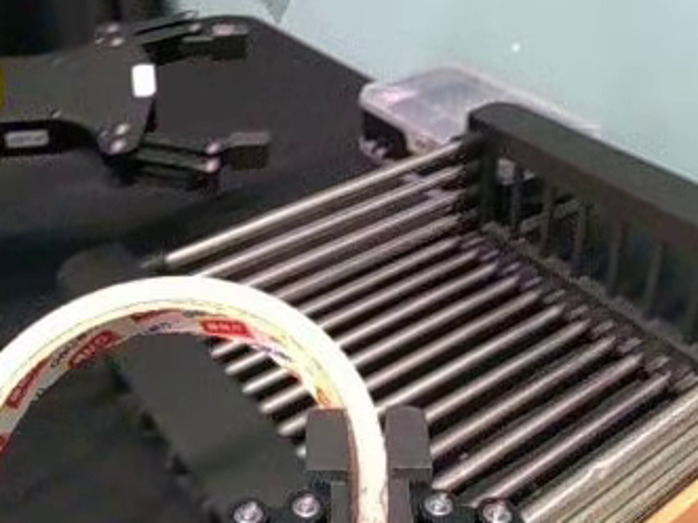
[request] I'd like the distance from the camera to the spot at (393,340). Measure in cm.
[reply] 42.4 cm
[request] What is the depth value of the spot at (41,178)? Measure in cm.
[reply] 61.1 cm
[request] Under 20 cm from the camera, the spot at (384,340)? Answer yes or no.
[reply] no
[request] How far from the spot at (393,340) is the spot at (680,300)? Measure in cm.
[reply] 13.9 cm
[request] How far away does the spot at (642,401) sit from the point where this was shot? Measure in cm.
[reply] 38.2 cm
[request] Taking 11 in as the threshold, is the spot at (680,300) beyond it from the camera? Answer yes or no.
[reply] yes
